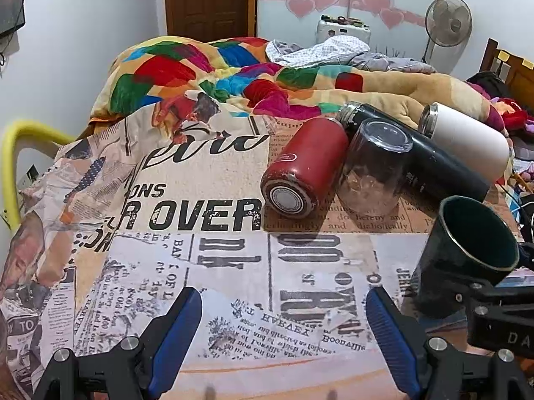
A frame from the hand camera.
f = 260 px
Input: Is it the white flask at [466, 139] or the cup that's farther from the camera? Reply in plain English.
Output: Of the white flask at [466, 139] and the cup, the more remote from the camera is the white flask.
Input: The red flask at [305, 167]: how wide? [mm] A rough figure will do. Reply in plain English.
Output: The red flask at [305, 167] has a width of 59 mm.
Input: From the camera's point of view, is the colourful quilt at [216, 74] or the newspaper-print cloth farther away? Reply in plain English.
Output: From the camera's viewpoint, the farther of the newspaper-print cloth and the colourful quilt is the colourful quilt.
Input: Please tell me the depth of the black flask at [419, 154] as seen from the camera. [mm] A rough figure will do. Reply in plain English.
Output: The scene depth at the black flask at [419, 154] is 254 mm.
